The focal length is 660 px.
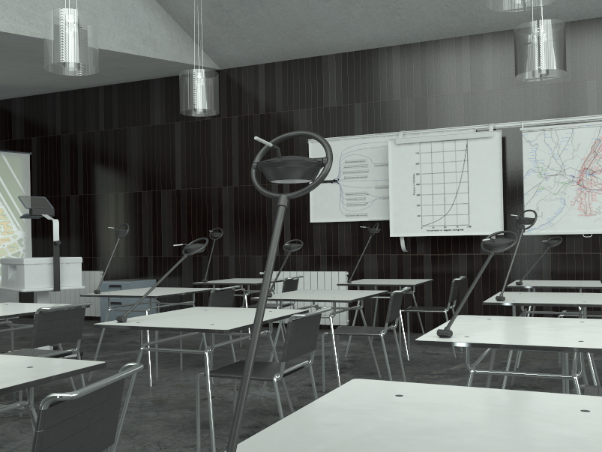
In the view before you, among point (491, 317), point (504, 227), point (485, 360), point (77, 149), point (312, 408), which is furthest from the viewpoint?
point (77, 149)

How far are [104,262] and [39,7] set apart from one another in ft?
13.8

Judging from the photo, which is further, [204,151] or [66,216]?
[66,216]

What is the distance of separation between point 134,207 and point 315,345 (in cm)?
618

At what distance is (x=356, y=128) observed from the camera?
7.75 metres

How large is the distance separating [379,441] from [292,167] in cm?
50

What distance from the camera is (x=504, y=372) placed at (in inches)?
93.3

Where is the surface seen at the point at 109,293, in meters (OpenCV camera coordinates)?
(-1.46, 0.51, 5.03)

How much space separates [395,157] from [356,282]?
1.81 metres

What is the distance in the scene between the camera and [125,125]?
9021 mm

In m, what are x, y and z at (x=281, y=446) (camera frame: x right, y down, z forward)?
(-0.03, 0.38, 1.12)

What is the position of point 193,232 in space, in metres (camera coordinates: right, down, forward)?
(-1.38, 0.09, 8.54)

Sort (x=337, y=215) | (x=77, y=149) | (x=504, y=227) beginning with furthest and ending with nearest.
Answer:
(x=77, y=149) → (x=337, y=215) → (x=504, y=227)

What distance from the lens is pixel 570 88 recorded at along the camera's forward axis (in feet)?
22.6

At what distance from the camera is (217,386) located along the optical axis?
4714mm

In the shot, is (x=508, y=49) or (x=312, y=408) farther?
(x=508, y=49)

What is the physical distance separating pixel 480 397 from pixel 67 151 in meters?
8.87

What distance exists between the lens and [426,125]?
24.4ft

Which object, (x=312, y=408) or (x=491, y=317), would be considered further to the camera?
(x=491, y=317)

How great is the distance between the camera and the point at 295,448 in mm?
1111

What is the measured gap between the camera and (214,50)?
318 inches

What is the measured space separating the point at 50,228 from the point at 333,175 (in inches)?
171

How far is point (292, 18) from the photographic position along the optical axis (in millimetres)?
7335
